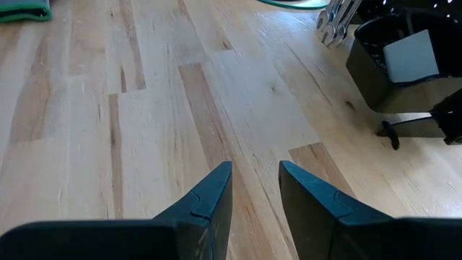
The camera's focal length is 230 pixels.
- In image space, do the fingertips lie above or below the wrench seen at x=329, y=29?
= below
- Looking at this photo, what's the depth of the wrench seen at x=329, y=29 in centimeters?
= 31.3
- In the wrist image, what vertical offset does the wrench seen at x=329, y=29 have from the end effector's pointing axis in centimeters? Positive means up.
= +7.3
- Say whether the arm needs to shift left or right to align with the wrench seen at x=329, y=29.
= right
